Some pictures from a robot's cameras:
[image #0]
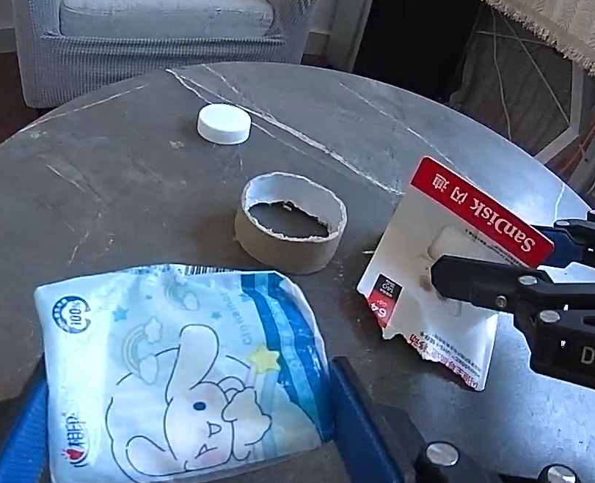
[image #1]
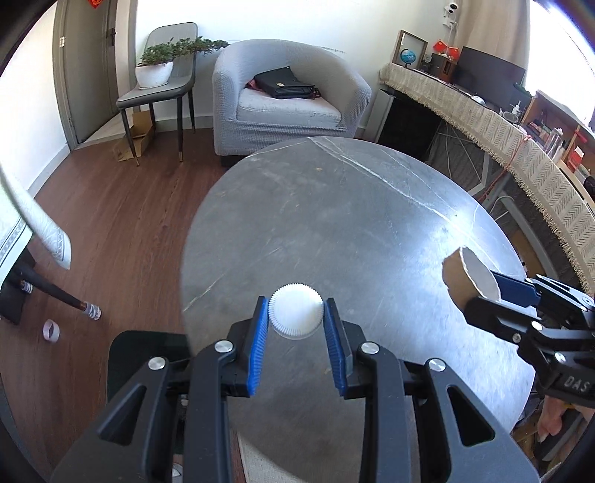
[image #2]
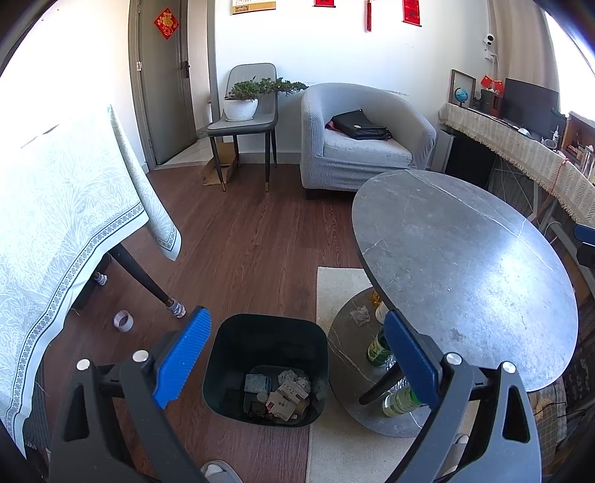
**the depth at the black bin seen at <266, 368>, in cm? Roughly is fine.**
61 cm

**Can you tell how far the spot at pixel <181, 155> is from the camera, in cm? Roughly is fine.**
209 cm

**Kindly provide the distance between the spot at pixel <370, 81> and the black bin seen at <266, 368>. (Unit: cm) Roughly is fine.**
176 cm

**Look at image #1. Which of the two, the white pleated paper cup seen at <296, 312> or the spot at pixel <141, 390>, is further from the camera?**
the white pleated paper cup seen at <296, 312>

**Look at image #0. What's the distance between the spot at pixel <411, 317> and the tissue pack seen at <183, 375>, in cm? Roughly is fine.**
12 cm

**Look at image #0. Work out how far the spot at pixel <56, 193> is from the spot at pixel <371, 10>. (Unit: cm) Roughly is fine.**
142 cm

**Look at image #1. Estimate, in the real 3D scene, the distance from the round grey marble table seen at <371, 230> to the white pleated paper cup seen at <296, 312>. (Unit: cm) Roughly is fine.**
14 cm

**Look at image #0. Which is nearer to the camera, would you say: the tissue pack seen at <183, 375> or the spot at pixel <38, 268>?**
the tissue pack seen at <183, 375>

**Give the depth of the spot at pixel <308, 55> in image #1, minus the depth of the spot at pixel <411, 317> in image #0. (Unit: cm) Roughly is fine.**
80 cm

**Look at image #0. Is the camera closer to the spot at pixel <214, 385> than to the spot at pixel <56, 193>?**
yes

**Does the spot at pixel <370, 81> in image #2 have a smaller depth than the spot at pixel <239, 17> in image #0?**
no

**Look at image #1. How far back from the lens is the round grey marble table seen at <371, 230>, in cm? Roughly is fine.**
22 cm

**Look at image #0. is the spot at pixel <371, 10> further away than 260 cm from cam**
no

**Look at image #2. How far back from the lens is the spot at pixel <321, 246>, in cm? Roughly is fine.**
102 cm

